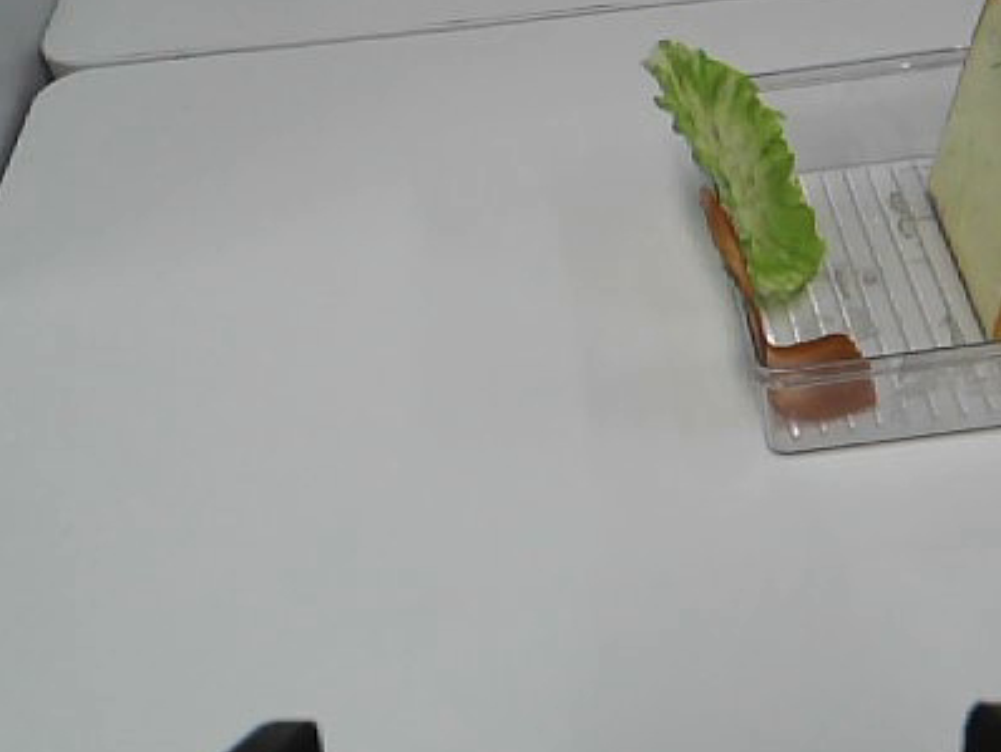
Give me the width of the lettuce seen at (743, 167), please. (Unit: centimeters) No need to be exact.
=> Close to 4 cm.
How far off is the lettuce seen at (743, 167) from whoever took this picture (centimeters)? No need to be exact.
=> I'd estimate 51 cm.
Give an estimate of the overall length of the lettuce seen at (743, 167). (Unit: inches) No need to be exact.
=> Roughly 4 in at its longest.
